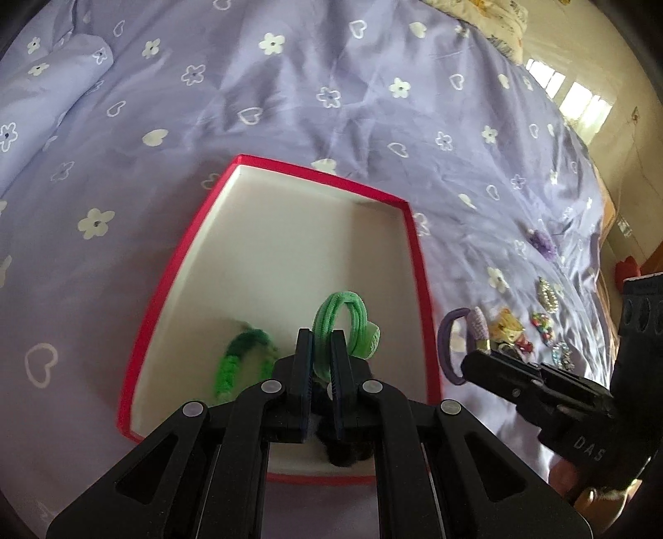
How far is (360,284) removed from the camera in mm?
234

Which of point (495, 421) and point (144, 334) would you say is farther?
point (495, 421)

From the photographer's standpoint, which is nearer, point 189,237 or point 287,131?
point 189,237

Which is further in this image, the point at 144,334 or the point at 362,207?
the point at 362,207

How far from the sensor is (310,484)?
0.111 meters

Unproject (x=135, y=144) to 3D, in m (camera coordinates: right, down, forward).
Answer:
(-0.244, -0.170, 0.241)

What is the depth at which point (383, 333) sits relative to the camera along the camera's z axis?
8.26 inches

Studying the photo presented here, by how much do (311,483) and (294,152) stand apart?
35.5 centimetres

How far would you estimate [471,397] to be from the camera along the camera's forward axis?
7.18 inches

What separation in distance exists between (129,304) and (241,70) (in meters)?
0.378

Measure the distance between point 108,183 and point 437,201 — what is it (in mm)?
438

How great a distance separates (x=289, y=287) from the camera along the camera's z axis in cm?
21.2

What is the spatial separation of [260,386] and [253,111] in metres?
0.377

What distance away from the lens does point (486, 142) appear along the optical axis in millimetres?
429

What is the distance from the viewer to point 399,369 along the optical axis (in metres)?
0.193

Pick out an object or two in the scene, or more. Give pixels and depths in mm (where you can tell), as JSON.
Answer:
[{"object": "box", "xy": [417, 265], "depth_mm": 242}, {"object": "green tie", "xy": [346, 328]}]

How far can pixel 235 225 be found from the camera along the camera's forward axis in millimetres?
233

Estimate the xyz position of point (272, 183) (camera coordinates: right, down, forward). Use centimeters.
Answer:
(-5.3, -10.2, 27.7)
